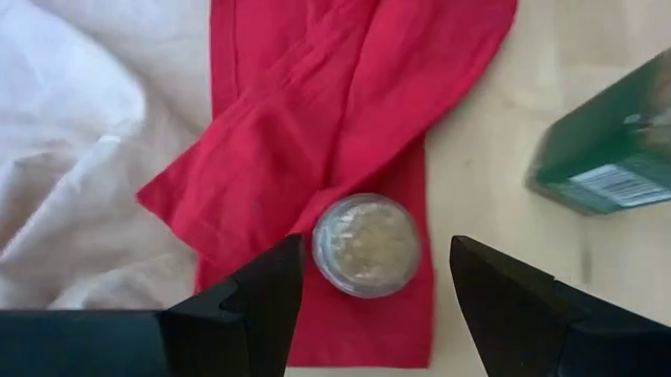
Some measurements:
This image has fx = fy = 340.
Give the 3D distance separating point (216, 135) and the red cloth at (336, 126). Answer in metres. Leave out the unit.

0.061

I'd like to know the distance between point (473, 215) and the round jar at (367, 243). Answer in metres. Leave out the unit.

0.088

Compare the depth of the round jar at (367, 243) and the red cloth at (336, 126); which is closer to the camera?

round jar

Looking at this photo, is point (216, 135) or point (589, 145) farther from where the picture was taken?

point (216, 135)

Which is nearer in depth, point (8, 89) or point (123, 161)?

point (123, 161)

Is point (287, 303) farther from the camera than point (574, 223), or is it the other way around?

point (574, 223)

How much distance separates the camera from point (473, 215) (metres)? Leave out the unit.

0.185

